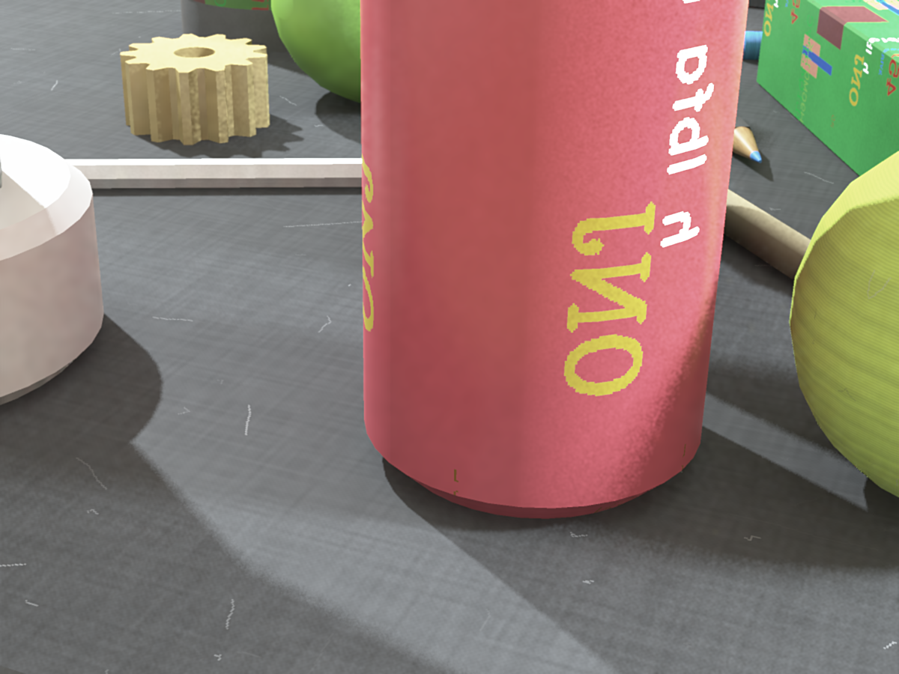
Comparing the surface at (866, 493) with the gear at (195, 88), the nearer to the camera is the surface at (866, 493).
The z-distance from the camera to the surface at (446, 377) is 23.3cm.
In camera coordinates, the surface at (827, 429) has a depth of 24.4cm.
From the lens, the surface at (401, 333) is about 23.7cm away.
